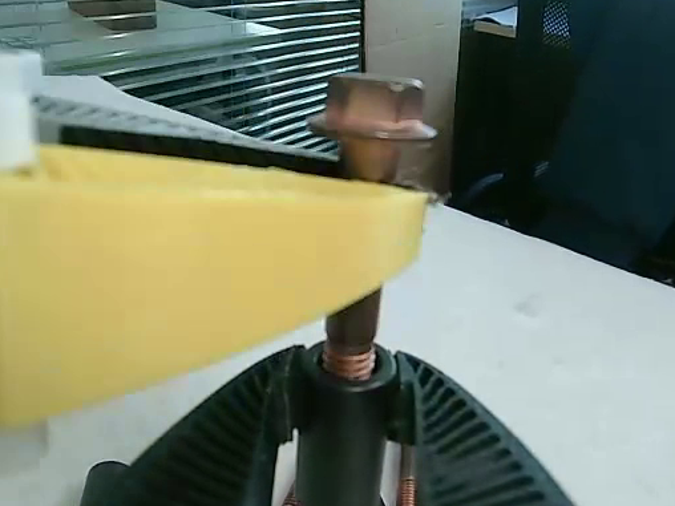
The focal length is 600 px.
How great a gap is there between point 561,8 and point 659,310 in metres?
0.320

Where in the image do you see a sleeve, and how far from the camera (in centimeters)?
(346, 432), 12.1 centimeters

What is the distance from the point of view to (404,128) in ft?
0.317

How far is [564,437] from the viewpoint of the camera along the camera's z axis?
0.287 meters

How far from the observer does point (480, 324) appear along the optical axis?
0.358 meters

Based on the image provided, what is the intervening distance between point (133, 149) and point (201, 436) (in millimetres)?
47

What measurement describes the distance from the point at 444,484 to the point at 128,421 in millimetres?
220

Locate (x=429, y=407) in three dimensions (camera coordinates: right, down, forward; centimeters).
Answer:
(1.7, 2.9, 11.1)

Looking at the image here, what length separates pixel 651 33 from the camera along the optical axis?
1.591 feet

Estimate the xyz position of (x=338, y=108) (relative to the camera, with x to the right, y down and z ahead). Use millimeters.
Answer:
(0, -24, 99)

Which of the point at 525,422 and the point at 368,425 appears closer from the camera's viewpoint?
the point at 368,425

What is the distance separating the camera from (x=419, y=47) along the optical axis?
1.639 meters

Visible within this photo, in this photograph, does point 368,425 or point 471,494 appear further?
point 368,425

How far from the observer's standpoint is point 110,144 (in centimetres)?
9.3

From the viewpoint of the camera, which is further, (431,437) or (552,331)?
(552,331)

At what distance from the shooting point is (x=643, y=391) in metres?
0.321

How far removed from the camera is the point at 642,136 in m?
0.526

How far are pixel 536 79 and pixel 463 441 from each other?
0.601 m
